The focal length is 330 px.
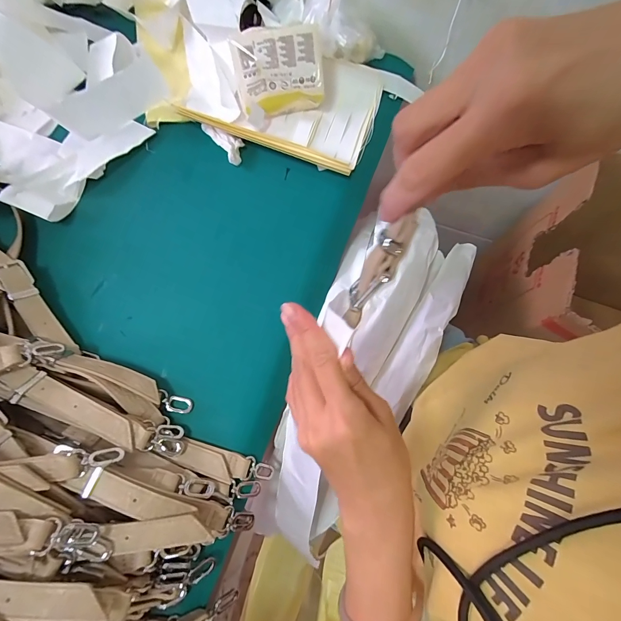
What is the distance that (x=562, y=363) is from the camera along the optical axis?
23.3 centimetres

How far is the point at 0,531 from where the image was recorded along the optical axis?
254 millimetres

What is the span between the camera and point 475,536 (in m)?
0.195

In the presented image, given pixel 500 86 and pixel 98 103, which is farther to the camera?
pixel 98 103

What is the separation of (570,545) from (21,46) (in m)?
0.787

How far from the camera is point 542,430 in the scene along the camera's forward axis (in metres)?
0.205

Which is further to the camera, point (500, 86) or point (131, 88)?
point (131, 88)

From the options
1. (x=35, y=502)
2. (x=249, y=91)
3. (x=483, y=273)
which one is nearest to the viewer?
(x=35, y=502)

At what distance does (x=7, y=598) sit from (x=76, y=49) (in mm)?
697

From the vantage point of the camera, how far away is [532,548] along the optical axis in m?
0.171

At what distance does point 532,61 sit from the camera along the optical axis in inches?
4.68

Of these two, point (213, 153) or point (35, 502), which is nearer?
point (35, 502)

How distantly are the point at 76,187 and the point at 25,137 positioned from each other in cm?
13.6

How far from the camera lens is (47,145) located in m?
0.487

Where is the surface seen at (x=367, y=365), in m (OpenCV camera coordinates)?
(0.070, 0.068, 0.405)

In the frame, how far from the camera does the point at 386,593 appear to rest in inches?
8.85

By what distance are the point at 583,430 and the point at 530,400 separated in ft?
0.124

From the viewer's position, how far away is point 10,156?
475 mm

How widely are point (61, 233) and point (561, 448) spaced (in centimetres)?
58.0

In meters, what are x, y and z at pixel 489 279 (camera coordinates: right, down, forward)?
(0.401, -0.069, 0.733)

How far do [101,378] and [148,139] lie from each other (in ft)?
1.183

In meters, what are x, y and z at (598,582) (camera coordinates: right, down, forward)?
(0.131, 0.124, 0.149)

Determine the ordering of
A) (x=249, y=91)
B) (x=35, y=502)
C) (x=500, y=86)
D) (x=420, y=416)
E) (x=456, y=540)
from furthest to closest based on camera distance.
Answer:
(x=249, y=91) → (x=420, y=416) → (x=35, y=502) → (x=456, y=540) → (x=500, y=86)
